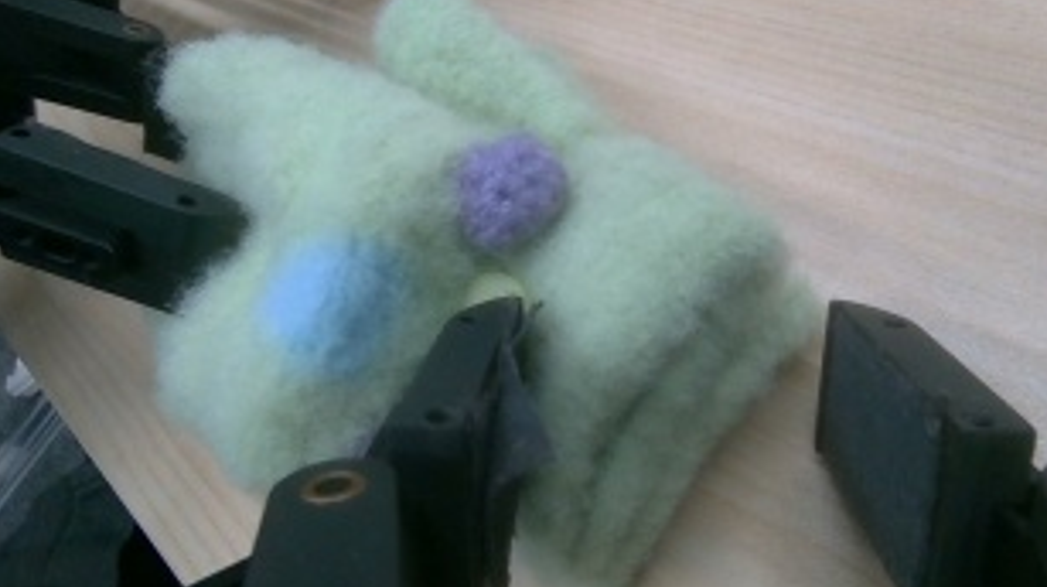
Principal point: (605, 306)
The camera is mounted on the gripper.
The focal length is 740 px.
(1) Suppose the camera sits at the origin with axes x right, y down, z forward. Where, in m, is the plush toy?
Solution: (-0.021, -0.016, 0.092)
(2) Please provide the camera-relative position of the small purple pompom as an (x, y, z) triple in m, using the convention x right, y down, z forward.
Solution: (-0.012, -0.017, 0.092)
